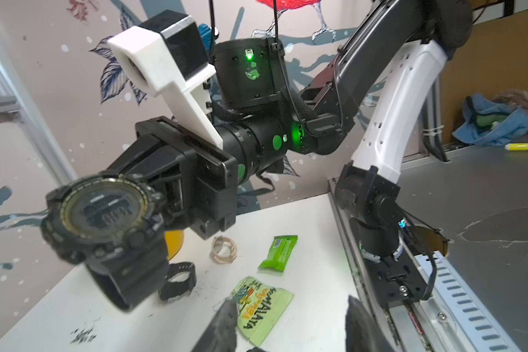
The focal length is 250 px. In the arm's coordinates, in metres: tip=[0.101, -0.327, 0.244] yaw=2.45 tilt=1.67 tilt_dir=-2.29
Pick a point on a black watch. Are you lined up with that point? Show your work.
Black watch: at (103, 221)
Spot straight below the gripper: below the image
Gap right in the image ≈ -0.090 m
Gap up in the image ≈ 0.040 m
Image right, in the arm's axes = (cos(yaw), sin(yaw)) = (cos(2.45), sin(2.45)) = (-0.770, 0.638)
Image up, in the arm's axes = (-sin(yaw), cos(yaw)) = (-0.638, -0.770)
Move = gap right × image right + gap up × image up = -0.090 × (-0.770, 0.638) + 0.040 × (-0.638, -0.770) = (0.044, -0.088) m
New position = tip + move = (0.101, -0.327) + (0.044, -0.088) = (0.145, -0.415) m
Length of the move = √(0.044² + (-0.088)²) = 0.098 m
Lined up (within 0.02 m)? 0.098 ≥ 0.02, so no
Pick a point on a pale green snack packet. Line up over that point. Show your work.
Pale green snack packet: at (262, 302)
Spot straight below the gripper: below the image
Gap right in the image ≈ -0.109 m
Gap up in the image ≈ 0.226 m
Image right, in the arm's axes = (cos(yaw), sin(yaw)) = (cos(2.45), sin(2.45)) = (-0.770, 0.638)
Image up, in the arm's axes = (-sin(yaw), cos(yaw)) = (-0.638, -0.770)
Move = gap right × image right + gap up × image up = -0.109 × (-0.770, 0.638) + 0.226 × (-0.638, -0.770) = (-0.060, -0.244) m
New position = tip + move = (0.101, -0.327) + (-0.060, -0.244) = (0.041, -0.571) m
Length of the move = √((-0.060)² + (-0.244)²) = 0.251 m
Lined up before moving (within 0.02 m)? 0.251 ≥ 0.02, so no
